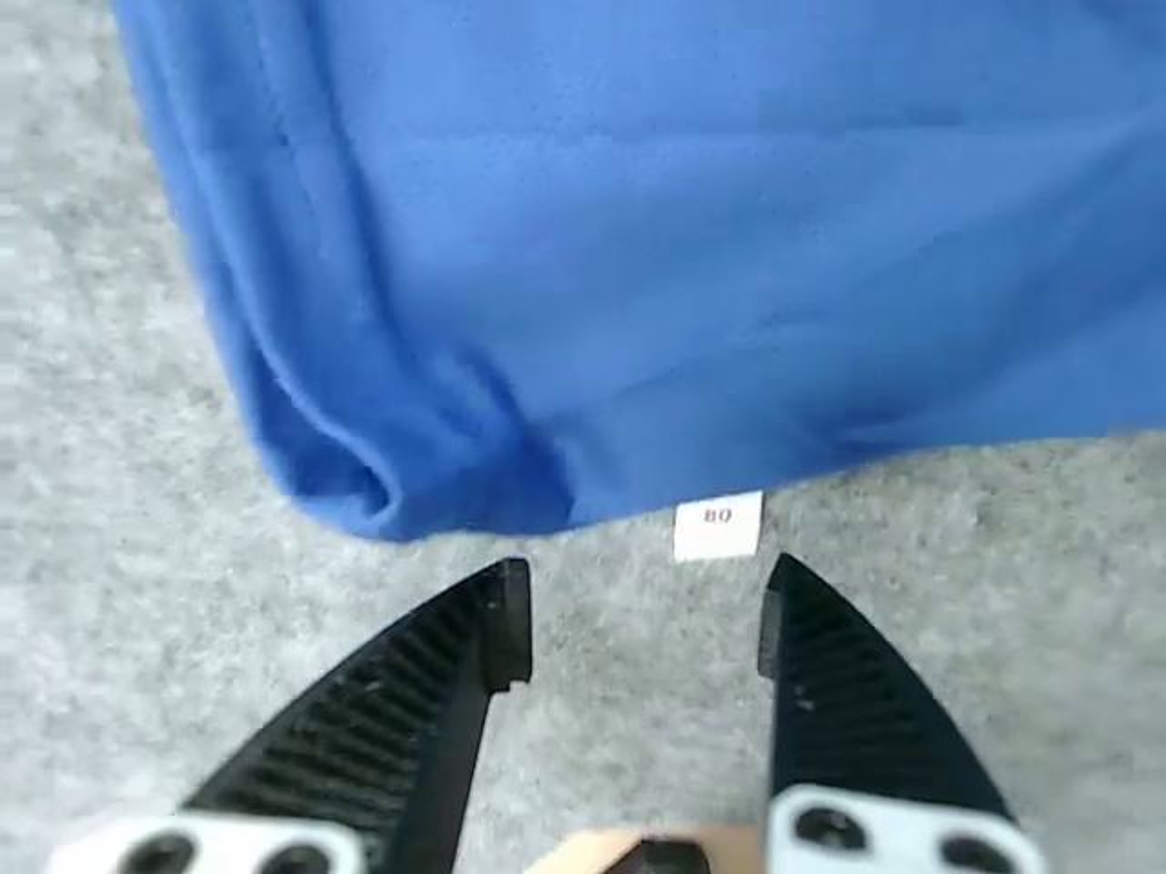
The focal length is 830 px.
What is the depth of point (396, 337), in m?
0.129
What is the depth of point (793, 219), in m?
0.122
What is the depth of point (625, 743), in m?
0.173
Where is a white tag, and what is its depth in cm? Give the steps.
Pixel: (716, 525)
Opposite edges: (674, 531), (759, 523)
Size in the image = √((759 - 674)² + (531 - 523)²) = 85 px
Actual size ≈ 1.5 cm
Depth = focal length × actual size / size in the image = 830 × 1.5 / 85 = 14.6 cm
